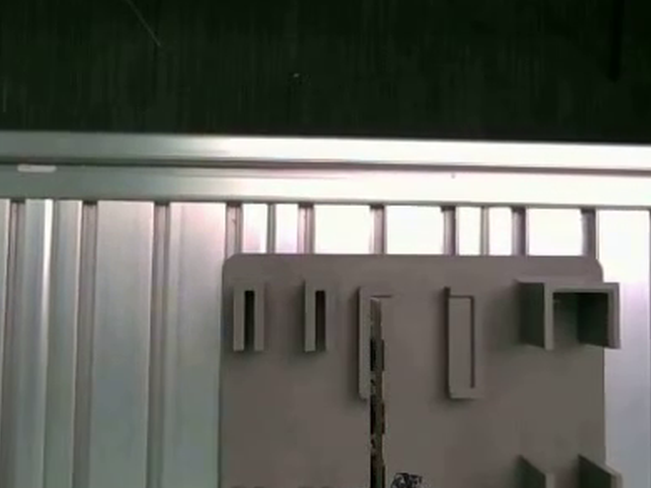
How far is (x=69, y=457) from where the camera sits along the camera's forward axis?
35.6 centimetres

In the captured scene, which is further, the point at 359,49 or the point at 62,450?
the point at 359,49

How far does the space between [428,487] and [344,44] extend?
0.974 metres

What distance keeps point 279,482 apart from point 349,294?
0.348ft

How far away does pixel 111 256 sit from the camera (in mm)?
361

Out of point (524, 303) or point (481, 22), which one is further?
point (481, 22)

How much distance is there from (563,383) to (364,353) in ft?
0.364

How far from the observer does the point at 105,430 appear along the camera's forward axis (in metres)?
0.357

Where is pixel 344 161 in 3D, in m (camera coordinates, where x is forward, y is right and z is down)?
(0.366, 0.011, -0.046)

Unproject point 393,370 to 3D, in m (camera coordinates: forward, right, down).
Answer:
(0.355, 0.036, 0.068)

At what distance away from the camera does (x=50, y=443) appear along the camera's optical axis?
356 mm

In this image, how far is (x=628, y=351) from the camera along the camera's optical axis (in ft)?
1.192

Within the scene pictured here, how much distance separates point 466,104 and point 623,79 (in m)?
0.296

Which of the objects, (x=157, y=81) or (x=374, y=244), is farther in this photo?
(x=157, y=81)

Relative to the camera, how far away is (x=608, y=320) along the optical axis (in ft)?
1.064

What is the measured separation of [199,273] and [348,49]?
91.6 cm

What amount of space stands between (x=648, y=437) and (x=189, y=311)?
26.2cm

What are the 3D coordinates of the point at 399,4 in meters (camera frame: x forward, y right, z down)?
(1.197, 0.136, -0.437)

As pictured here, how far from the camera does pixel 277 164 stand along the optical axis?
36.6 centimetres

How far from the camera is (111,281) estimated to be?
0.360 metres

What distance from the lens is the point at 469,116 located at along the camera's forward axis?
1.187 m
